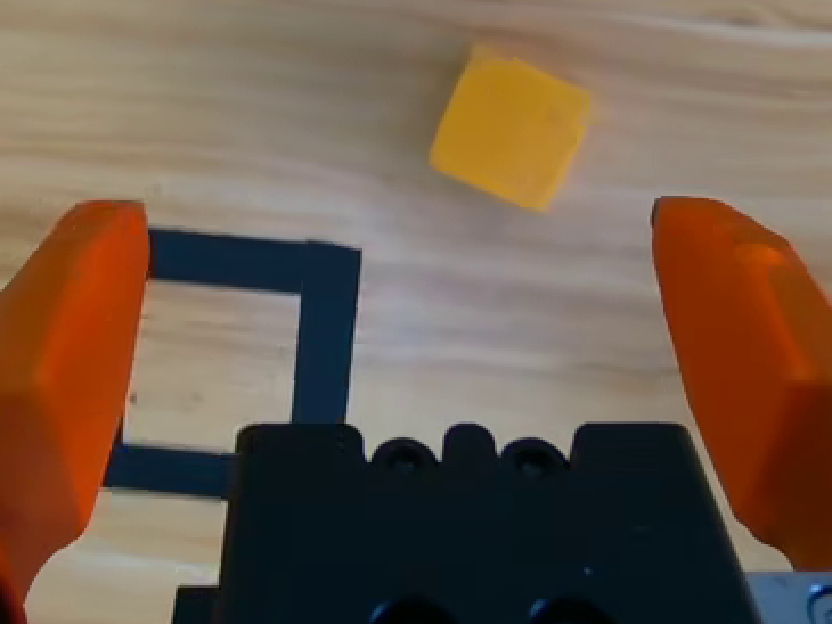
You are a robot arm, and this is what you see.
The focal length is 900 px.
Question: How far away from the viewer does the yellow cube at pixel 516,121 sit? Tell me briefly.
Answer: From the viewpoint of this photo, the yellow cube at pixel 516,121 is 276 mm away.

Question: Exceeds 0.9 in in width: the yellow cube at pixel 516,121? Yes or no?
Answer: Yes.

